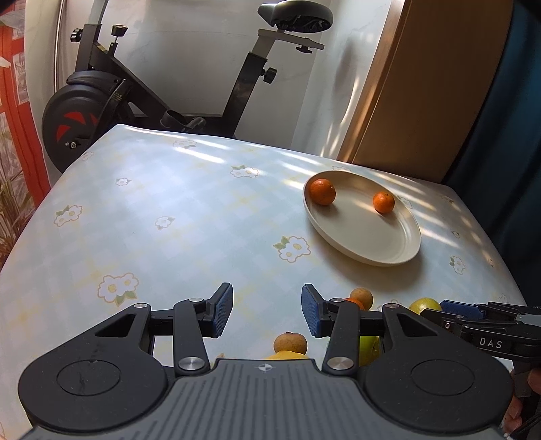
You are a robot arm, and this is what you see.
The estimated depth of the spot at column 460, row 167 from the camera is 54.7 cm.
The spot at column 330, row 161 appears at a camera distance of 50.1 cm.
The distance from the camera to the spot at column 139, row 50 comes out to 77.2 cm.
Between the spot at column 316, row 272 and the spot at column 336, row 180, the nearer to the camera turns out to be the spot at column 316, row 272.
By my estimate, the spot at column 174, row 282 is 24.5 cm from the camera.
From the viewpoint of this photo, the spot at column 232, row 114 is 76.6 cm away.
